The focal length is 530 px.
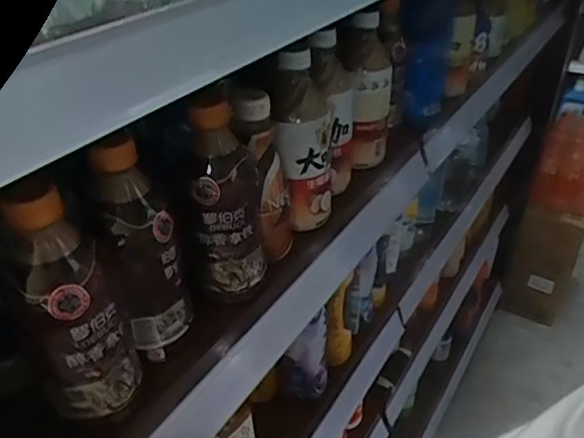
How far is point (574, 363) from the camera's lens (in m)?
1.655

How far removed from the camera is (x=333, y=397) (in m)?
0.809

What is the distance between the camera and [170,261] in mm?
378

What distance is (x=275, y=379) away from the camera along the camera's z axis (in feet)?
2.289

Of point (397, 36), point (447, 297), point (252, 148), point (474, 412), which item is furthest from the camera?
point (474, 412)

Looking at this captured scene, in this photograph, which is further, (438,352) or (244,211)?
(438,352)

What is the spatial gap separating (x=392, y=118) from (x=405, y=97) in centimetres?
3.7

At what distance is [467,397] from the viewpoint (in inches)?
63.26

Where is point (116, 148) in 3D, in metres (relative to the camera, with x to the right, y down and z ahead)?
(-0.110, -0.044, 0.334)

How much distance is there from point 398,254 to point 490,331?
1.031 metres

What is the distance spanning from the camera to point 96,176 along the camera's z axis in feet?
1.104

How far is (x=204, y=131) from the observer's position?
0.386 m

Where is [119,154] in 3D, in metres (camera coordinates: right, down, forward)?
(-0.109, -0.041, 0.337)

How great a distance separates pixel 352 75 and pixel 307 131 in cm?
13.5

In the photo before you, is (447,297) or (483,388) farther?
(483,388)

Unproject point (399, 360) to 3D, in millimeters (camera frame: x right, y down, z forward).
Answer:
(227, 298, 1125)

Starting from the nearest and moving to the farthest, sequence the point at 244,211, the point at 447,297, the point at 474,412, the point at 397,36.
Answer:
the point at 244,211 → the point at 397,36 → the point at 447,297 → the point at 474,412

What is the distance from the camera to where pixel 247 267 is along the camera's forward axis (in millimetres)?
445

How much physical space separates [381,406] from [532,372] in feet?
2.772

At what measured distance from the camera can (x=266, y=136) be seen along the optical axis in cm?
45.7

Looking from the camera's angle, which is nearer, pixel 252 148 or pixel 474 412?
pixel 252 148

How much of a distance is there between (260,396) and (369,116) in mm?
399

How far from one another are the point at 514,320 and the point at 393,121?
53.30 inches
